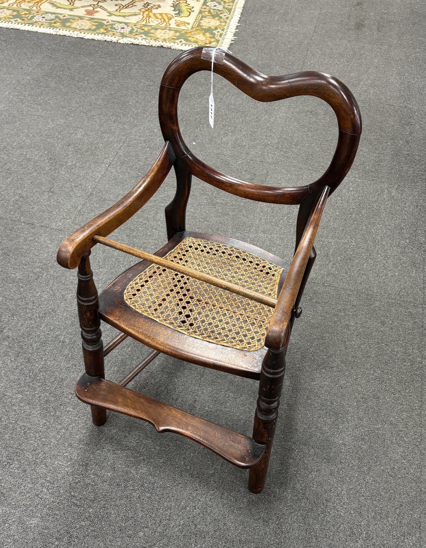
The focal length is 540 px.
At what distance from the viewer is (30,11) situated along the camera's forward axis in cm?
320

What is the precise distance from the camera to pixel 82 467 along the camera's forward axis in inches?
53.5

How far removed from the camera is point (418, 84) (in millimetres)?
2783

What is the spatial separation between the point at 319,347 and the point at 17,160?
4.77ft

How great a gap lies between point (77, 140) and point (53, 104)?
1.02 ft

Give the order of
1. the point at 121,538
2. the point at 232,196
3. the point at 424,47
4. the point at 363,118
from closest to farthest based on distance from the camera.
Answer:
the point at 121,538
the point at 232,196
the point at 363,118
the point at 424,47

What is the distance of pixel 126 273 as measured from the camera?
131 centimetres

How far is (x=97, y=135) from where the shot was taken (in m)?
2.38

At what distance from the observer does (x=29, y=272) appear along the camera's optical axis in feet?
5.93

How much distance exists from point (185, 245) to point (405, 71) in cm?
210

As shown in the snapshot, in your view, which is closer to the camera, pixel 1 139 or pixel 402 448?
pixel 402 448

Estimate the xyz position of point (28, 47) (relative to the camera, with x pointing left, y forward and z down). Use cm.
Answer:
(99, 288, -121)

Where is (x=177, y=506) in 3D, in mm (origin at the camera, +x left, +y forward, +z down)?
(86, 1297, 562)

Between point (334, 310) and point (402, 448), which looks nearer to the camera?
point (402, 448)

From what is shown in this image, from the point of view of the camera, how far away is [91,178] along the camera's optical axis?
7.14 ft

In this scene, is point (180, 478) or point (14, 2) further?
point (14, 2)

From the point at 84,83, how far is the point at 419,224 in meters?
1.72

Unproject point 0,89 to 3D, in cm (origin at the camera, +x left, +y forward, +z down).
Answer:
(103, 259, -89)

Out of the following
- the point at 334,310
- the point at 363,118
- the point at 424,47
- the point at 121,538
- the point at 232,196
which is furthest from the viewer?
the point at 424,47

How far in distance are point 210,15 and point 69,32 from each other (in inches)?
33.1

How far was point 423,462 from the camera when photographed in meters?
1.40

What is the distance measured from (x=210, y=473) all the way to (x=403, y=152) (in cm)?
168

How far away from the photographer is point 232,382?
5.12 feet
